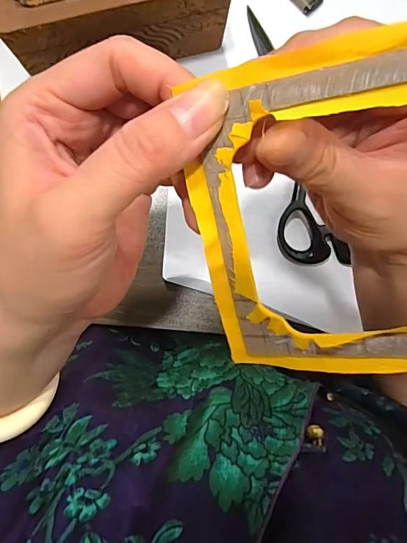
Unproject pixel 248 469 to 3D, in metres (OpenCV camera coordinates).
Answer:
(0.022, 0.098, 0.227)

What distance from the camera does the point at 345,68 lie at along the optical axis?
0.111m

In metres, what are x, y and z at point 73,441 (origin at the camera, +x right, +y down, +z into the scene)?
(-0.070, 0.089, 0.228)

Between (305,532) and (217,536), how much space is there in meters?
0.039

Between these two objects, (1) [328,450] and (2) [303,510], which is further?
(1) [328,450]

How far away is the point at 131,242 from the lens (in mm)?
181

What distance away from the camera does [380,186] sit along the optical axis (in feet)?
0.494

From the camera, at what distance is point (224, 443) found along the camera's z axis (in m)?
0.235

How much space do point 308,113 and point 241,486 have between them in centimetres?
18.2

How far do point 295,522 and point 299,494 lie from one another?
1.3 cm

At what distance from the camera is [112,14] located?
0.904 ft

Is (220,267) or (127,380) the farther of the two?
(127,380)

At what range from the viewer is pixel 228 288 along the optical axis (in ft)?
0.509

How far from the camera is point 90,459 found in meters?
0.218

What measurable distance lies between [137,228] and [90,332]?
194 mm

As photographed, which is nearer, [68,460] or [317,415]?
[68,460]

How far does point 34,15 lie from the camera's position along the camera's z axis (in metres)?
0.265

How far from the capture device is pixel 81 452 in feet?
0.725

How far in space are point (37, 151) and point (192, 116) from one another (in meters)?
0.059

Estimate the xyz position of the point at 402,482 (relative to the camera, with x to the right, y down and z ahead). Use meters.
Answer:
(0.100, 0.105, 0.235)

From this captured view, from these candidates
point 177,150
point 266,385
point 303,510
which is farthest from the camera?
point 266,385

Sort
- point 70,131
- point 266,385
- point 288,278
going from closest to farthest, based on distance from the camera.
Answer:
point 70,131 → point 266,385 → point 288,278
